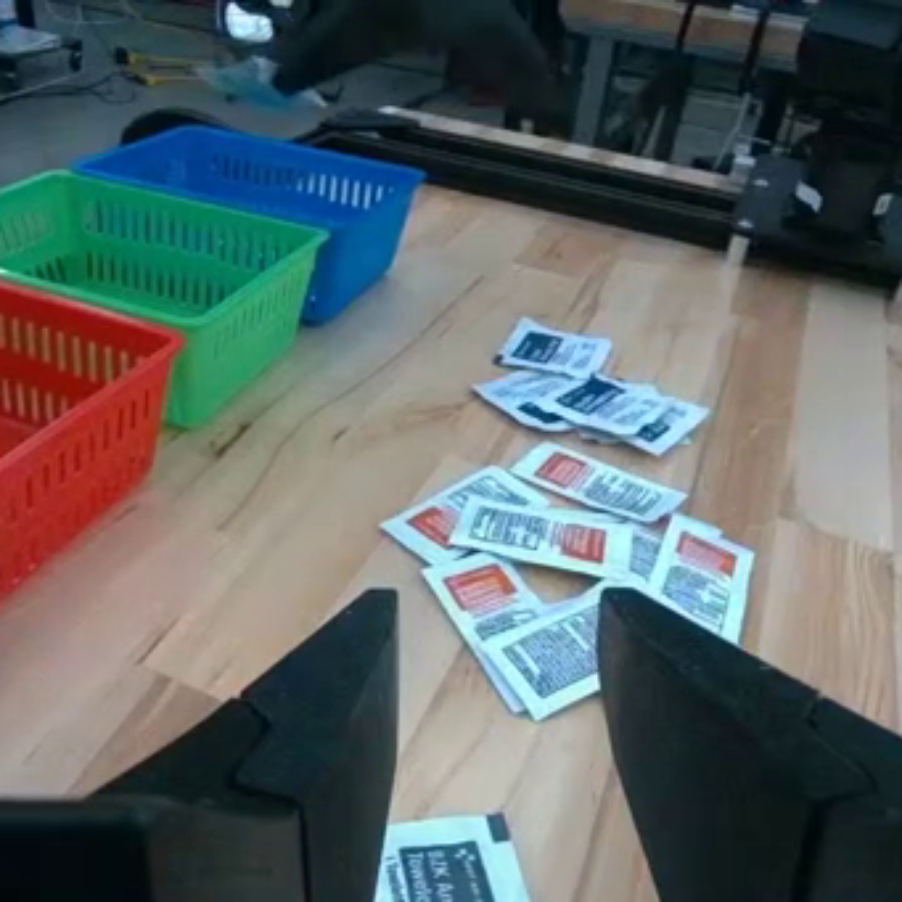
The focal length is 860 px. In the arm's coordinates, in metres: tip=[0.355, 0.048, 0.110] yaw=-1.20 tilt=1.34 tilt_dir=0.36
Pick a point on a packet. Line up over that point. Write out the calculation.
Packet: at (461, 887)
Going straight down, the gripper lands: below the image
Offset right in the image ~ 0.005 m
Offset up in the image ~ 0.037 m
Image right, in the arm's axes = (cos(yaw), sin(yaw)) = (cos(-1.20), sin(-1.20)) = (0.362, -0.932)
Image up, in the arm's axes = (-sin(yaw), cos(yaw)) = (0.932, 0.362)
Move = offset right * image right + offset up * image up = 0.005 * (0.362, -0.932) + 0.037 * (0.932, 0.362) = (0.036, 0.009) m
Goal = tip + move = (0.355, 0.048) + (0.036, 0.009) = (0.391, 0.057) m
Length of the move = sqrt(0.036**2 + 0.009**2) = 0.037 m
Lined up before the move (within 0.02 m)? 0.037 >= 0.02, so no
